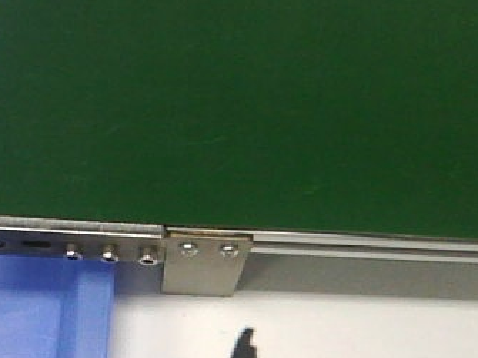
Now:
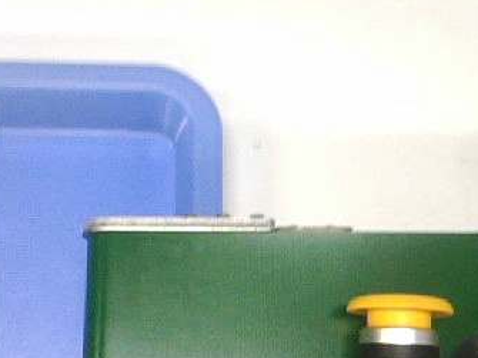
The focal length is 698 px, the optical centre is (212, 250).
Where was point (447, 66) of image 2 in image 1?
out of view
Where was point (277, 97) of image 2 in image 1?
out of view
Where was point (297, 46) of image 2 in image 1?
out of view
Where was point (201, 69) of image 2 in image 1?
out of view
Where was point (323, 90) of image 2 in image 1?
out of view
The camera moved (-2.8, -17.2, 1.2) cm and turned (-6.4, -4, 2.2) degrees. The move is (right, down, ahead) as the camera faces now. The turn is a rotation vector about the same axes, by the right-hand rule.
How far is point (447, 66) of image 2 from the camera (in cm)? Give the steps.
In image 1: out of view, so can't triangulate
Estimated depth ≈ 38.0 cm
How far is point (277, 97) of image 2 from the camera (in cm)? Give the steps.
In image 1: out of view, so can't triangulate
Estimated depth ≈ 37.4 cm
